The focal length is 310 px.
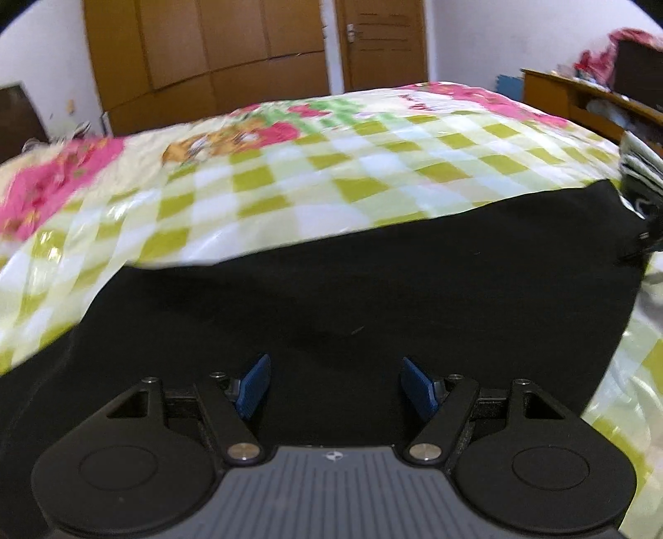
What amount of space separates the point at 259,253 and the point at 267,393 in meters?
0.109

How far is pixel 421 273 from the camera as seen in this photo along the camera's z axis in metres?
0.179

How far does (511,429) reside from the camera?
0.060m

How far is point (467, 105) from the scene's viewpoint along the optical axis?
654 mm

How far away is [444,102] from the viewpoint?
0.667m

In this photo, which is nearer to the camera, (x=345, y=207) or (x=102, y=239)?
(x=345, y=207)

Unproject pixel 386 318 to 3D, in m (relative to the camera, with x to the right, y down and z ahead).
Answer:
(0.028, 0.017, 0.158)

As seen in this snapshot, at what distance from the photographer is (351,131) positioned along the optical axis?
1.617 ft

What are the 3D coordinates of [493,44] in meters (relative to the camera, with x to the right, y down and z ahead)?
(1.321, -1.973, 1.667)

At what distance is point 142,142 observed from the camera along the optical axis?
80.3 centimetres

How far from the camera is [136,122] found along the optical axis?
163.4cm

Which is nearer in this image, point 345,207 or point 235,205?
point 345,207

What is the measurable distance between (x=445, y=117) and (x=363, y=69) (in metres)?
2.487

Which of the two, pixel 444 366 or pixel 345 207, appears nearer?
pixel 444 366

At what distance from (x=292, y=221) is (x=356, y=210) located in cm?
6.0

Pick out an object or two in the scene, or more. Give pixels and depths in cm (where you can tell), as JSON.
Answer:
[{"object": "door", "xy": [381, 42], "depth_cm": 218.3}, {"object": "bedspread", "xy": [290, 187], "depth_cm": 34.4}, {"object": "wooden shelf", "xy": [580, 95]}, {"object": "wooden wardrobe", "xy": [207, 58], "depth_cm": 153.8}, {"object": "dark headboard", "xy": [19, 118]}]

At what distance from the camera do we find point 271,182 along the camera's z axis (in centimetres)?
36.7

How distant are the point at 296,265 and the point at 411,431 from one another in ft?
0.401
